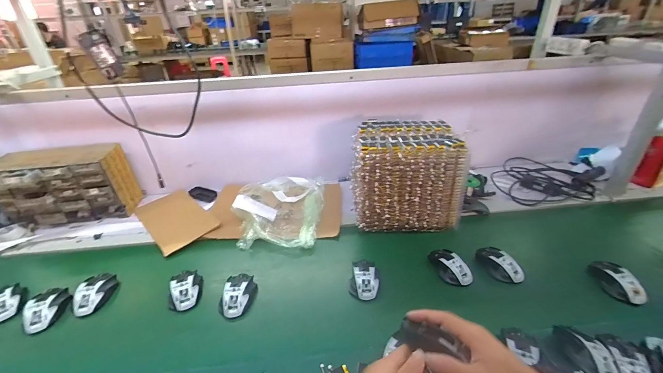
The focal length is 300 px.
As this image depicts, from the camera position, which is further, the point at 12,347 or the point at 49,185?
the point at 49,185

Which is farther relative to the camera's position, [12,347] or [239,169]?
[239,169]

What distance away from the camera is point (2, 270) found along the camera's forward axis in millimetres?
853

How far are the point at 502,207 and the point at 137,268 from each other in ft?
3.63

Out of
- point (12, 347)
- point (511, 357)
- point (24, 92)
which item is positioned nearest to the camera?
point (511, 357)

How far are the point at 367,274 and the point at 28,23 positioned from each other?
1445mm

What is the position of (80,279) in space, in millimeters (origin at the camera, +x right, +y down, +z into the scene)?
(-664, 246, 805)

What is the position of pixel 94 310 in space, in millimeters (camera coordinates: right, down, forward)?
(-557, 293, 716)

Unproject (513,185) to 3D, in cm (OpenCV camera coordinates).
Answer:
(65.9, -0.5, 110.4)

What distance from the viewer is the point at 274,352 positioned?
0.61m

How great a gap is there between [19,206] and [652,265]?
1910mm

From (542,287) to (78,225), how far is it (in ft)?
4.58

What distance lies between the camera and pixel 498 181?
1097mm

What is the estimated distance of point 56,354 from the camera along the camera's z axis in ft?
2.09

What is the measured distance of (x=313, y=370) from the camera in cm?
56.9

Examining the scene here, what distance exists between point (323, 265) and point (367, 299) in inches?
6.17

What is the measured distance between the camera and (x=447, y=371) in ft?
1.21

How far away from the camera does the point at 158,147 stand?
109.9 centimetres

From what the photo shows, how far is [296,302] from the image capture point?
0.72 m

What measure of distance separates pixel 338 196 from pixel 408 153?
370mm

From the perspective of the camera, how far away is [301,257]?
85.1 cm

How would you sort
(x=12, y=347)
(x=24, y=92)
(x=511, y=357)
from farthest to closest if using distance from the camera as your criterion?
(x=24, y=92) > (x=12, y=347) > (x=511, y=357)

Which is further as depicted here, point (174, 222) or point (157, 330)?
point (174, 222)
